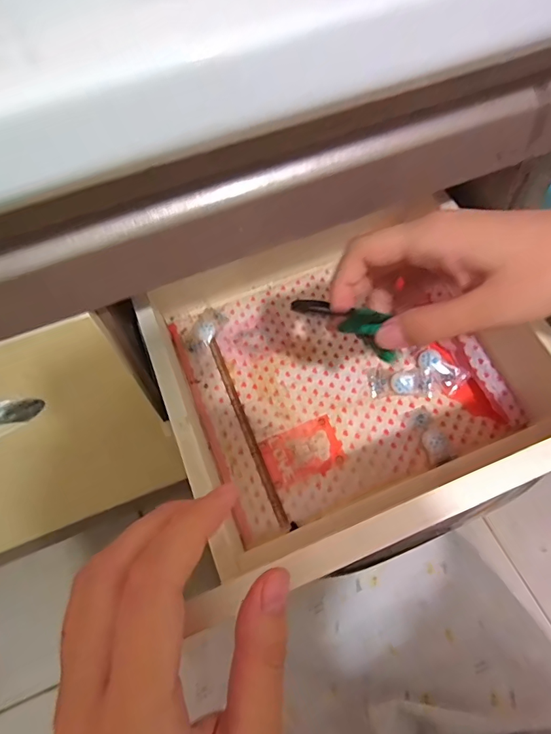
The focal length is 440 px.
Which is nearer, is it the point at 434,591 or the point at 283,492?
the point at 283,492

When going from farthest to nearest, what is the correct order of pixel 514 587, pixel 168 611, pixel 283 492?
pixel 514 587
pixel 283 492
pixel 168 611

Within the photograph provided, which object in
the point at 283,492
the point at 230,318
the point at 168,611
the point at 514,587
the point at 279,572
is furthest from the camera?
the point at 514,587

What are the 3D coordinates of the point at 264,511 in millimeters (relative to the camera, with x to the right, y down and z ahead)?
(-8, 110, 334)

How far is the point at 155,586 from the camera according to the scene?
0.129m

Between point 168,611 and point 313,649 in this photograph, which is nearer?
point 168,611

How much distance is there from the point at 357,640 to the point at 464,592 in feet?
0.370

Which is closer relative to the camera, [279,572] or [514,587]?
[279,572]

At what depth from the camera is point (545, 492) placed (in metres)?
0.815

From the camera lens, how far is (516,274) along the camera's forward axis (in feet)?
0.657

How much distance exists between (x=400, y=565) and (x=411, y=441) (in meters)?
0.156

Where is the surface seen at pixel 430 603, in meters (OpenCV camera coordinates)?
(0.146, 0.222, 0.413)

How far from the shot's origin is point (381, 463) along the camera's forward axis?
34.5 centimetres

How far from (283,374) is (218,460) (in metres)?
0.090

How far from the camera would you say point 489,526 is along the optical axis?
790 mm

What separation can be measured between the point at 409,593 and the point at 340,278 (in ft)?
1.074

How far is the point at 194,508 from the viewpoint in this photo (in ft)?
0.495

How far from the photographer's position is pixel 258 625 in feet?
0.492

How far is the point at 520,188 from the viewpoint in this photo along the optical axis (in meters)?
0.312

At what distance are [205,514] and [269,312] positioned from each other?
27.3 cm

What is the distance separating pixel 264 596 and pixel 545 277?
0.588ft

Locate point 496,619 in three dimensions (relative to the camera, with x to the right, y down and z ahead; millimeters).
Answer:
(208, 238, 415)

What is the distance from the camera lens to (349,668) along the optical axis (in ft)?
1.318
